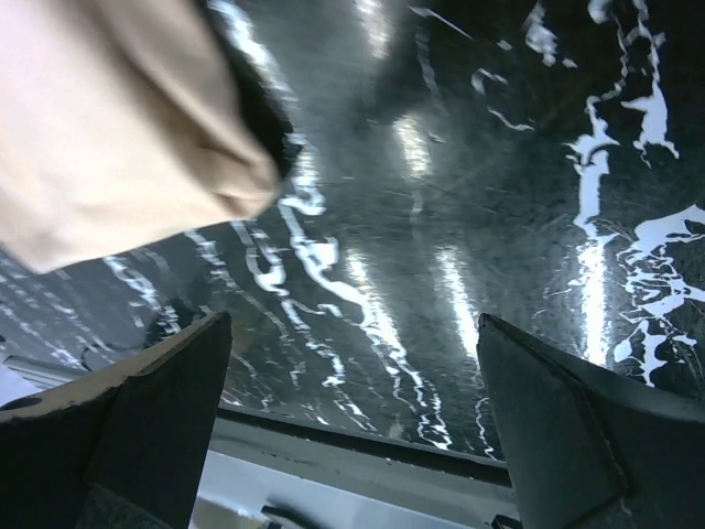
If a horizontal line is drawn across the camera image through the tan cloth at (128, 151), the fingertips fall below it.
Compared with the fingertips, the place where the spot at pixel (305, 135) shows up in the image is higher.
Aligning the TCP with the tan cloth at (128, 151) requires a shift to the left.
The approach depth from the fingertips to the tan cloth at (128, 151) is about 0.066 metres.
